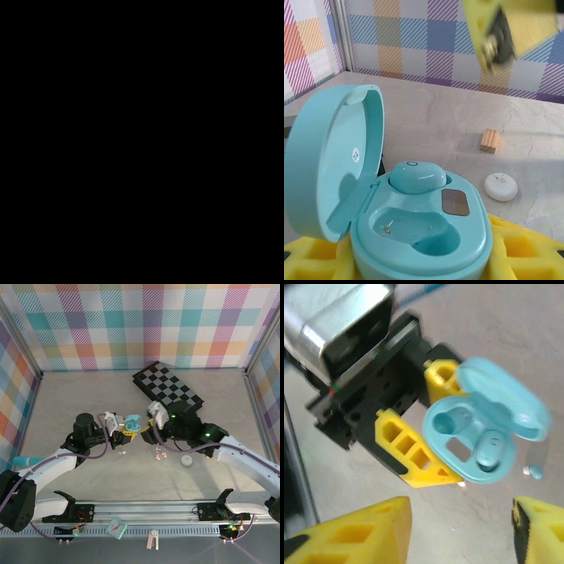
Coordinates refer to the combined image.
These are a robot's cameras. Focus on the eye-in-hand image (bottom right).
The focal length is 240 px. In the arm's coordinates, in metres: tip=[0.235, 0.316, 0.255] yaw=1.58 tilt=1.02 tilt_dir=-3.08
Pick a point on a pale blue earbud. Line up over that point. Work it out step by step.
Pale blue earbud: pixel (534, 471)
Where the gripper would land: (479, 549)
Offset right in the image ~ 0.083 m
Offset up in the image ~ 0.095 m
Image right, in the arm's axes = (cos(yaw), sin(yaw)) = (cos(1.58), sin(1.58)) = (-0.009, 1.000)
Image up, in the arm's axes = (-sin(yaw), cos(yaw)) = (-1.000, -0.009)
Move = offset right * image right + offset up * image up = 0.083 * (-0.009, 1.000) + 0.095 * (-1.000, -0.009) = (-0.096, 0.082) m
Target = tip + move = (0.235, 0.316) + (-0.096, 0.082) = (0.139, 0.398) m
Length of the move = sqrt((-0.096)**2 + 0.082**2) = 0.126 m
Lined up already (within 0.02 m)? 0.126 >= 0.02, so no
